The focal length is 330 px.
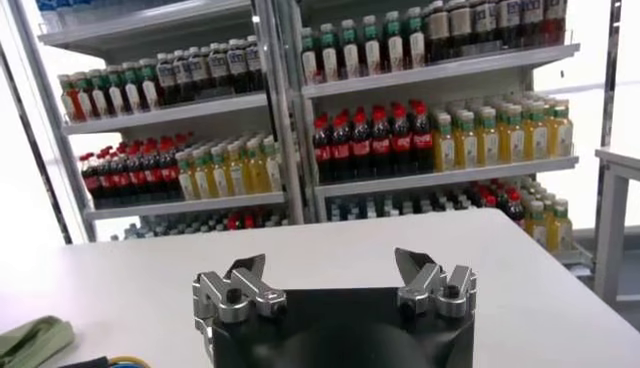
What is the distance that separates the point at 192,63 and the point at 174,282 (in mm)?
943

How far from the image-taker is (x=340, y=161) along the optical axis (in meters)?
1.20

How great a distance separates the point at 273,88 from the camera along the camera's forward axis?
105.1 cm

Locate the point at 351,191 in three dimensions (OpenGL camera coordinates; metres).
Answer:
(0.100, -0.013, -1.192)

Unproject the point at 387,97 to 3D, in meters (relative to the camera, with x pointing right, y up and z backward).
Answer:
(0.273, 0.387, -1.416)

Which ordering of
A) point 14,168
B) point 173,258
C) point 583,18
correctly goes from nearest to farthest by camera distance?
point 173,258
point 583,18
point 14,168

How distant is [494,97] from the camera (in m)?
1.33

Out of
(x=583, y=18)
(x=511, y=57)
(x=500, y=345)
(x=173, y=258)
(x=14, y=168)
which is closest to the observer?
(x=500, y=345)

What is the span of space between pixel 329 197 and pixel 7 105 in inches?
83.73

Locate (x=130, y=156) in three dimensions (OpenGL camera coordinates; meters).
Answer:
(-0.779, 0.127, -1.328)

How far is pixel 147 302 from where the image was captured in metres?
0.48

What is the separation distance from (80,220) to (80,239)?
0.14 meters

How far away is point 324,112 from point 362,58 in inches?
12.27

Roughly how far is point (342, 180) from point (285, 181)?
22.1 cm

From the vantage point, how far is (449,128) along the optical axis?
1.12 m

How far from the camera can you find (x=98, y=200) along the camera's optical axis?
1385 mm

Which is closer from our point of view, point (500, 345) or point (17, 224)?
point (500, 345)

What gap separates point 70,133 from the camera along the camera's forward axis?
4.356 feet

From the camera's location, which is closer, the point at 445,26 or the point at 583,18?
the point at 445,26

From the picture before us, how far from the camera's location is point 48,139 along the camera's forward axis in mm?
2060

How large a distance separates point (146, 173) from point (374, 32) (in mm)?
1007

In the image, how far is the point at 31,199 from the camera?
218.7cm

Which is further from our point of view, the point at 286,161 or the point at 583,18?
the point at 583,18
